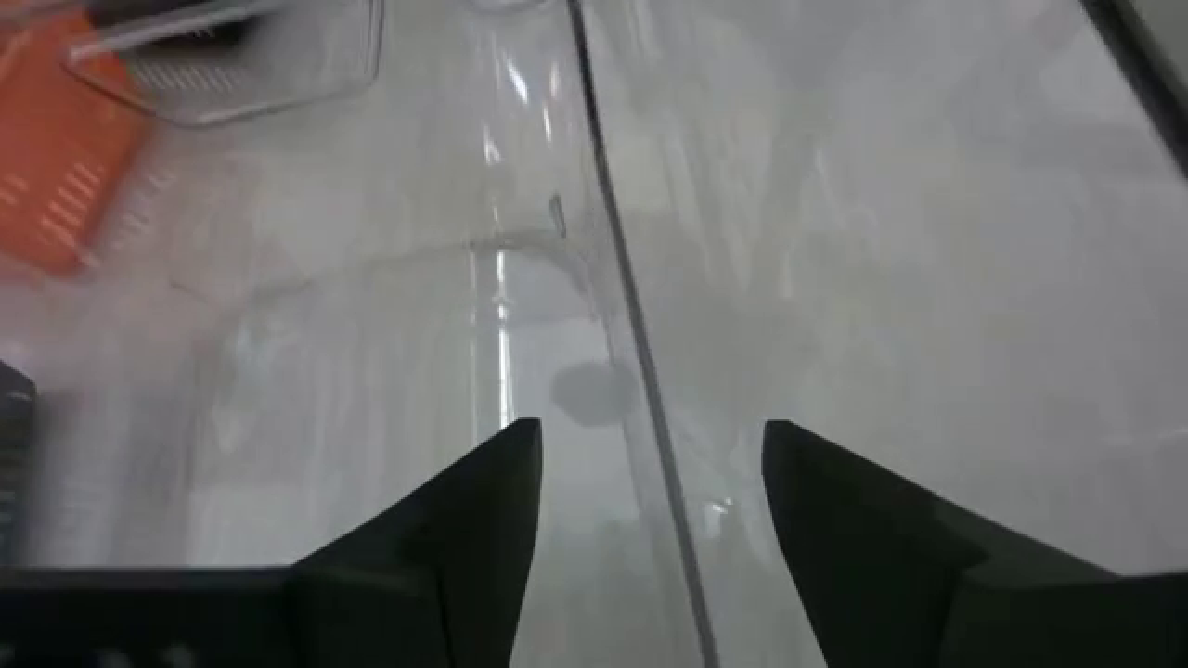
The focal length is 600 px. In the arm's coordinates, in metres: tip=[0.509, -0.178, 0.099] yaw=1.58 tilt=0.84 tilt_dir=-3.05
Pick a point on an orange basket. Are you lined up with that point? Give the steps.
Orange basket: pixel (71, 132)
Where the gripper would land if lowered vertically: (658, 521)
Gap right in the image ~ -0.218 m
Gap up in the image ~ 0.143 m
Image right, in the arm's axes = (cos(yaw), sin(yaw)) = (cos(1.58), sin(1.58)) = (-0.009, 1.000)
Image up, in the arm's axes = (-sin(yaw), cos(yaw)) = (-1.000, -0.009)
Move = gap right * image right + gap up * image up = -0.218 * (-0.009, 1.000) + 0.143 * (-1.000, -0.009) = (-0.141, -0.219) m
New position = tip + move = (0.509, -0.178) + (-0.141, -0.219) = (0.368, -0.397) m
Length of the move = sqrt((-0.141)**2 + (-0.219)**2) = 0.260 m
Lined up (within 0.02 m)? 0.260 >= 0.02, so no
